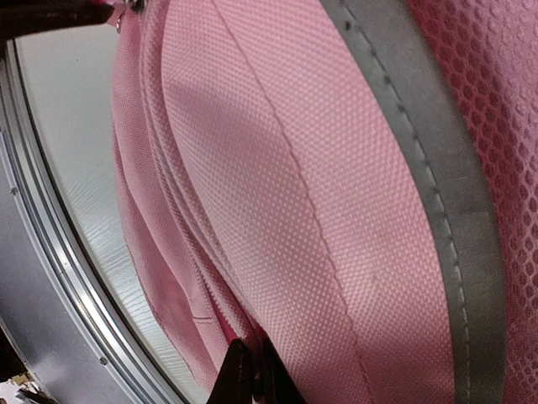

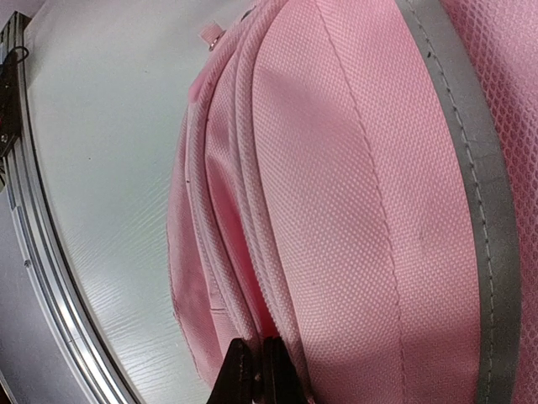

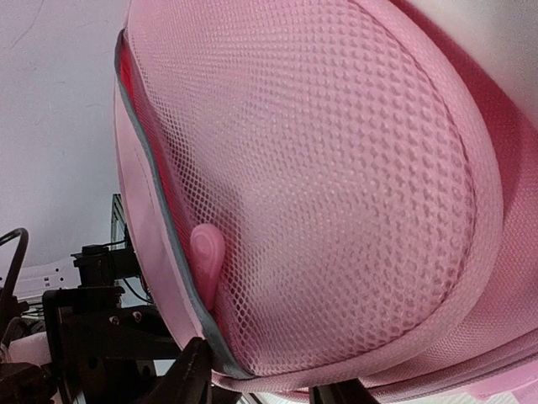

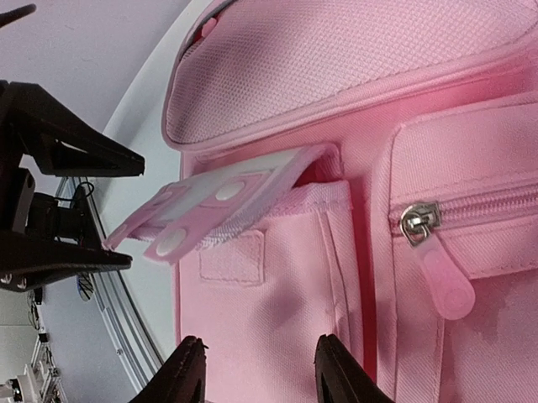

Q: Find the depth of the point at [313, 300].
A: Approx. 9.9 centimeters
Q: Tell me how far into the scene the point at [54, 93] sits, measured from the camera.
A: Approx. 47.5 centimeters
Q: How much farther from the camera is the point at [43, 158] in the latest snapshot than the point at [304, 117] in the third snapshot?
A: 6.3 centimeters
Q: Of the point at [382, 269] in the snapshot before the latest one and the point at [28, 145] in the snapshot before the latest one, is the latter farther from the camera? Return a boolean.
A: True
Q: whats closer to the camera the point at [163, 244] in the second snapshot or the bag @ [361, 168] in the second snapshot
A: The bag @ [361, 168] in the second snapshot
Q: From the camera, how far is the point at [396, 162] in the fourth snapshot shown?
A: Approx. 8.9 centimeters
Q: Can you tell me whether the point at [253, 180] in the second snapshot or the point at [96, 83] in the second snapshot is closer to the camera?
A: The point at [253, 180] in the second snapshot
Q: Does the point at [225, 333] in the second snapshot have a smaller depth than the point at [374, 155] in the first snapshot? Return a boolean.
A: False
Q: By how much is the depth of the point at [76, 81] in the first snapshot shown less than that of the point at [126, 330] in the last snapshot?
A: 18.0 centimeters
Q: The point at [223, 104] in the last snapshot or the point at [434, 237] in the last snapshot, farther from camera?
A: The point at [223, 104] in the last snapshot
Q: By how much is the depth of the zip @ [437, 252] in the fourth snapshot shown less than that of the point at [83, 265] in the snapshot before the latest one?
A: 41.6 centimeters
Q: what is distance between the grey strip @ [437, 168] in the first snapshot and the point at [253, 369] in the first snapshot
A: Approx. 6.8 centimeters
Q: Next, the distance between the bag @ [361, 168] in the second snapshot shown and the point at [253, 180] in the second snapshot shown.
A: Approx. 2.7 centimeters
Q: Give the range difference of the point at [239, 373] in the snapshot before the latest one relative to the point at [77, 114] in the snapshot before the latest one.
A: Approx. -42.7 centimeters
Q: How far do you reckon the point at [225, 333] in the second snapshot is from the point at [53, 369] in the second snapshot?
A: Approx. 40.6 centimeters
